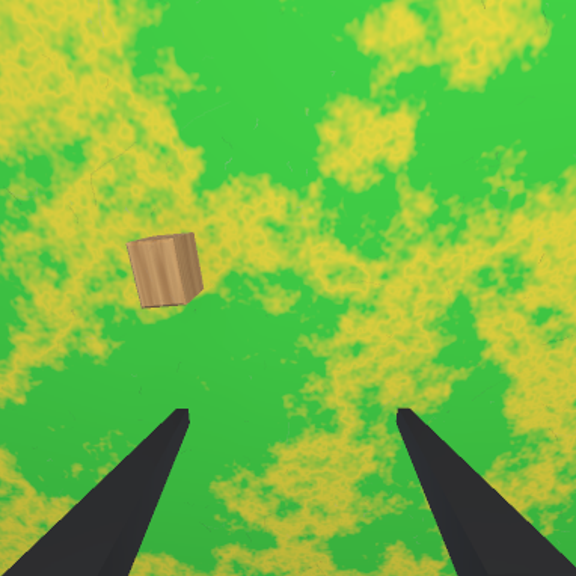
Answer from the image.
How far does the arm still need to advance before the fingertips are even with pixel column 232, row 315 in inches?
0.7

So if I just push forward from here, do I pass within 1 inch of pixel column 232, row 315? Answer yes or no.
no

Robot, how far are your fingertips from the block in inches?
3.6

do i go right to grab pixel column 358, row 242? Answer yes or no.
yes

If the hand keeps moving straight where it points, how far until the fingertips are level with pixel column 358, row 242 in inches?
0.7

